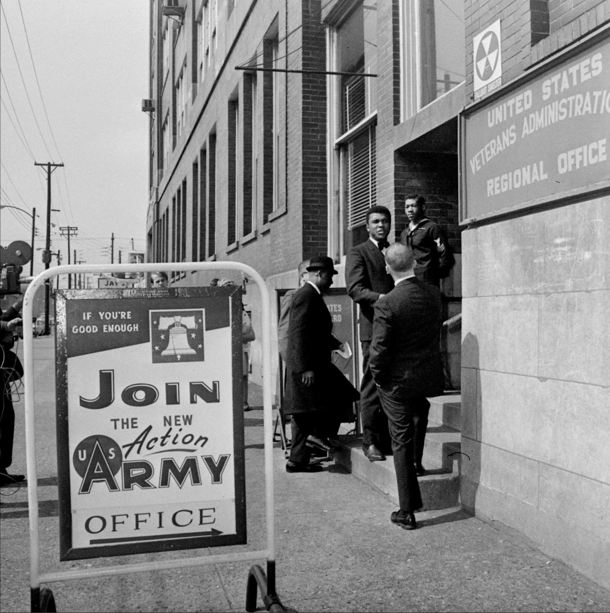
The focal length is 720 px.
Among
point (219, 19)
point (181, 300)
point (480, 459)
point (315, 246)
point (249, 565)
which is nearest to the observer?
point (181, 300)

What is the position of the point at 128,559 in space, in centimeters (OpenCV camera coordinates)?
(-105, 150, 428)

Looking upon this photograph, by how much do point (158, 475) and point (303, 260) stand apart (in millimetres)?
7572

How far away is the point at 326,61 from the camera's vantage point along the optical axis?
10930mm

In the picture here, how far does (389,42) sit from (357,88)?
5.87ft

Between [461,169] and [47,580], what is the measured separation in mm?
3812

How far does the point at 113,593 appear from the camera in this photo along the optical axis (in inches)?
148

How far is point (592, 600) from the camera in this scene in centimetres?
364

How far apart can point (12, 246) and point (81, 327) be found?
20.4m

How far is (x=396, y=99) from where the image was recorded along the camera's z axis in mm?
8086

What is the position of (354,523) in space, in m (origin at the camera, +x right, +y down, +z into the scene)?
(0.34, 1.49, 4.96)

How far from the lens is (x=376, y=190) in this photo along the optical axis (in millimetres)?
8906

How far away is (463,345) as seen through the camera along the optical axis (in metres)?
5.34

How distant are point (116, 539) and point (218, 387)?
2.72ft

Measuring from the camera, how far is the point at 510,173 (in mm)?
4688

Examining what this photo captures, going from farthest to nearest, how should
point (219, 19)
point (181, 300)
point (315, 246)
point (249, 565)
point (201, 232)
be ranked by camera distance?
point (201, 232), point (219, 19), point (315, 246), point (249, 565), point (181, 300)

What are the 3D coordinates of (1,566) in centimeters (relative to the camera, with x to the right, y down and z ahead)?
(-176, 150, 417)

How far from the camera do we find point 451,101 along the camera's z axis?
6.73m

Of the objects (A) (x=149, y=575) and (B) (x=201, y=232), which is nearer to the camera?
(A) (x=149, y=575)

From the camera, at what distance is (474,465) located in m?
5.12

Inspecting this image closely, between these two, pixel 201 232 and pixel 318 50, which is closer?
pixel 318 50

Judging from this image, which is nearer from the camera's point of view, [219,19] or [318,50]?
[318,50]

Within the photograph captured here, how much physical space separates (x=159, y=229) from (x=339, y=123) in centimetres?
2925
